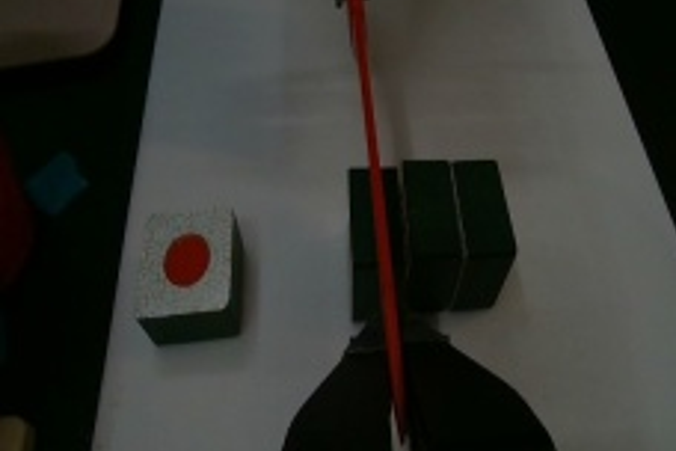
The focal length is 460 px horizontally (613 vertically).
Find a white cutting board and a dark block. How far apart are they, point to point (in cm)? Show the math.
White cutting board: at (603, 321), depth ≈ 20.7 cm
Dark block: at (484, 209), depth ≈ 18.1 cm
Offset across the image ≈ 7.0 cm
Depth offset = 20.7 − 18.1 = 2.6 cm
Straight-line distance = √(offset across the image² + depth offset²) = √(7.0² + 2.6²) = 7.5 cm
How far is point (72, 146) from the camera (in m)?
0.24
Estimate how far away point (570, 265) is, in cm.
21.9
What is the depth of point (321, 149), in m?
0.24
